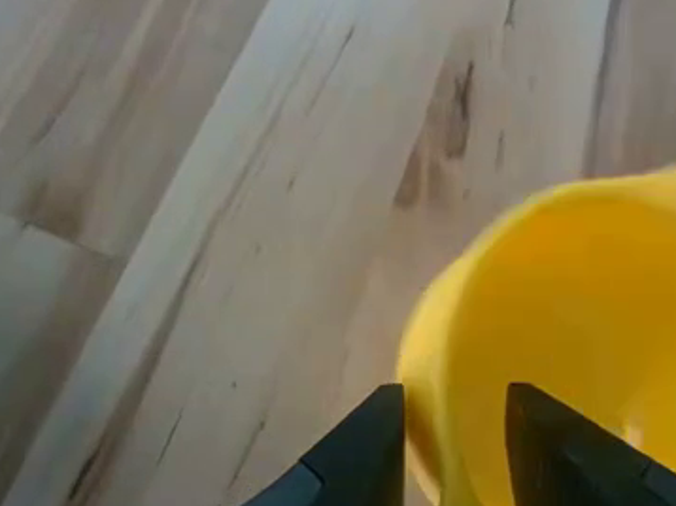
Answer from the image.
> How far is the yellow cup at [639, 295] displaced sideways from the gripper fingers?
Right: 3.9 cm
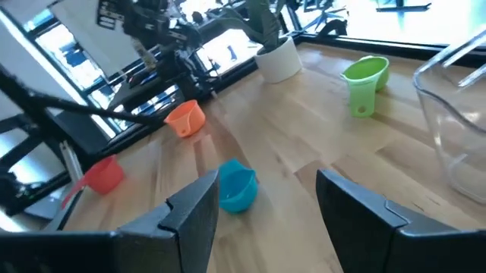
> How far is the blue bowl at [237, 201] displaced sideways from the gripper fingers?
Left: 2.3 cm
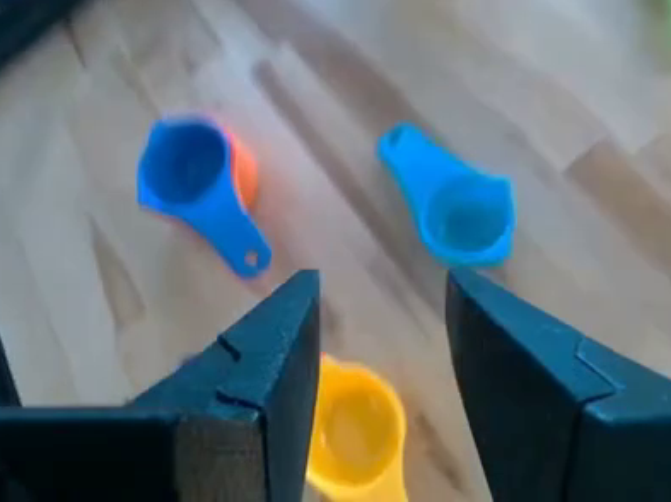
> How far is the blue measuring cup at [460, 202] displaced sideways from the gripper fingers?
Right: 7.3 cm
